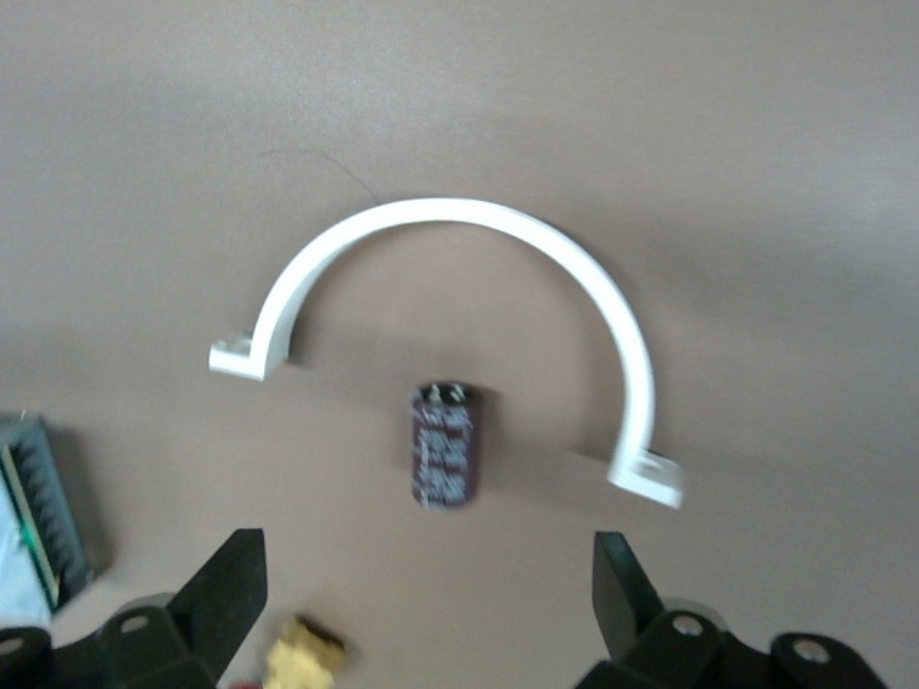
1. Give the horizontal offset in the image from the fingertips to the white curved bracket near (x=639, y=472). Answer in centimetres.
right 7.8 cm
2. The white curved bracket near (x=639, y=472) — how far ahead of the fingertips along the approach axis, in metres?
0.052 m
